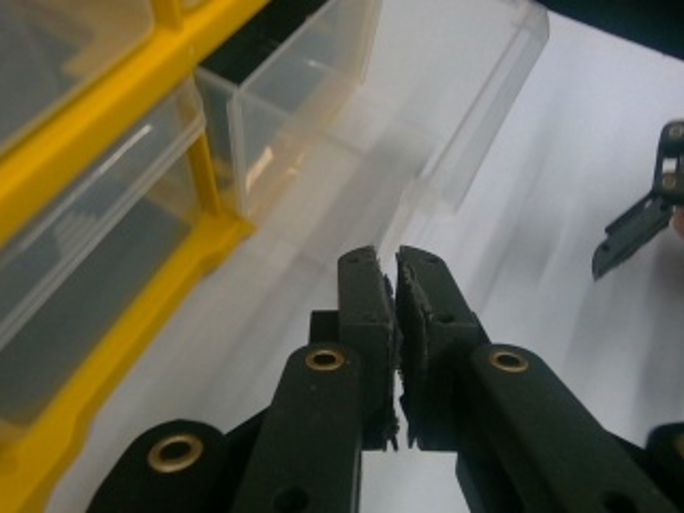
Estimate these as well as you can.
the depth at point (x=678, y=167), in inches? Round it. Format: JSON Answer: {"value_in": 8}
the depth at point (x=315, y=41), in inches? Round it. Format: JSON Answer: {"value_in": 7}
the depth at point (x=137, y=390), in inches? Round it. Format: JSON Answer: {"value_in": 8}
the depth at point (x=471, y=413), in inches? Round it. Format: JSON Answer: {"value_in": 3}
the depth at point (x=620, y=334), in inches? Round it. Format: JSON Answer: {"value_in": 10}
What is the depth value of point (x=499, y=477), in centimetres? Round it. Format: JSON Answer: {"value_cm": 6}
